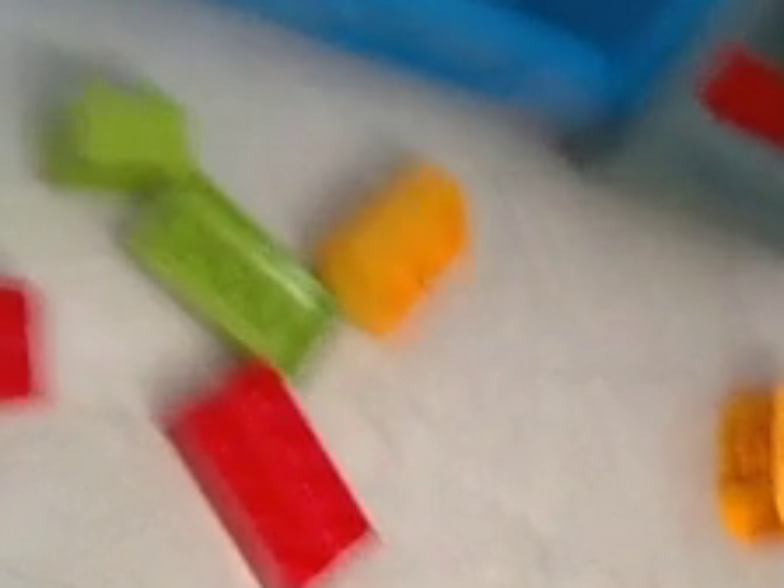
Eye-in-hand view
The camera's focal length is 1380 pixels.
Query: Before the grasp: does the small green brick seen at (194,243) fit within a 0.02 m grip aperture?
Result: No
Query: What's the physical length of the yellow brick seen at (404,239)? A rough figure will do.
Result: About 0.05 m
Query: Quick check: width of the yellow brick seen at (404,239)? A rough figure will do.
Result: About 0.03 m
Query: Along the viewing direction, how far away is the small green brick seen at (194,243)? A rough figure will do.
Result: About 0.39 m
